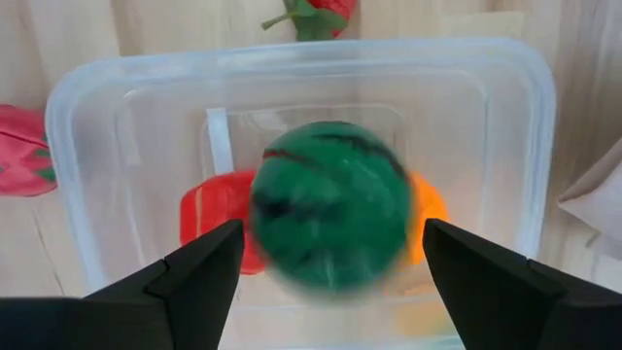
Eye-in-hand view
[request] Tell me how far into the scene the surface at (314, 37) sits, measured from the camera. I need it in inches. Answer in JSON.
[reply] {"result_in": 6.6}
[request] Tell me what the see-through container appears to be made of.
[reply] It seems to be made of clear plastic.
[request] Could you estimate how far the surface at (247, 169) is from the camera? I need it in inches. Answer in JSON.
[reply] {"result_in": 7.7}
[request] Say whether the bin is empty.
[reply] No, it isn't.
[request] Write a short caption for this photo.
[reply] Gripper over a clear bin of colorful objects
